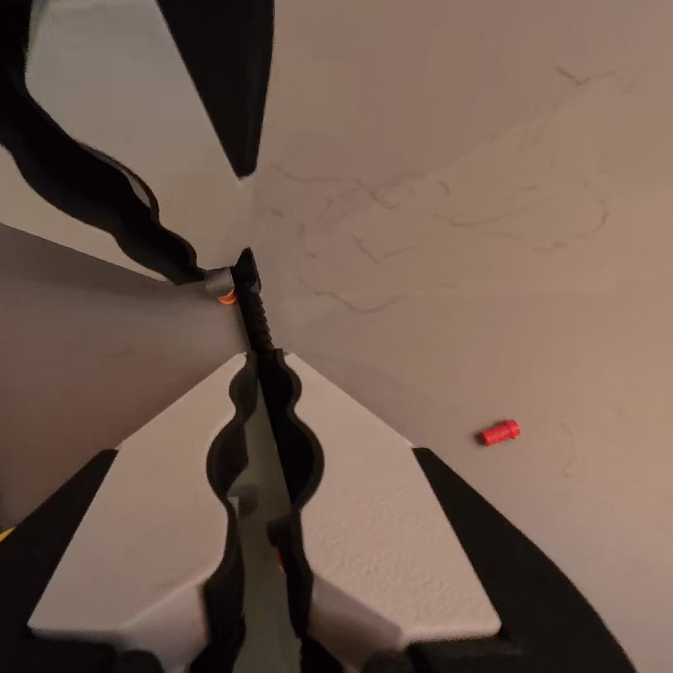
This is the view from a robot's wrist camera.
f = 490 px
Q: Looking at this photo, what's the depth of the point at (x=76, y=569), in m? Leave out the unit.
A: 0.062
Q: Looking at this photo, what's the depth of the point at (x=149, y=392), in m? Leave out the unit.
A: 0.159
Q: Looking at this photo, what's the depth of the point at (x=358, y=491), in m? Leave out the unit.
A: 0.083
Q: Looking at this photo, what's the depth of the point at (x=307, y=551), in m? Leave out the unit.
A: 0.070
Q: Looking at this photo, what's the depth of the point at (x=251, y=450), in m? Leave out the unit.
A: 0.152
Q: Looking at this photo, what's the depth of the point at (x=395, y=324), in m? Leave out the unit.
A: 0.162
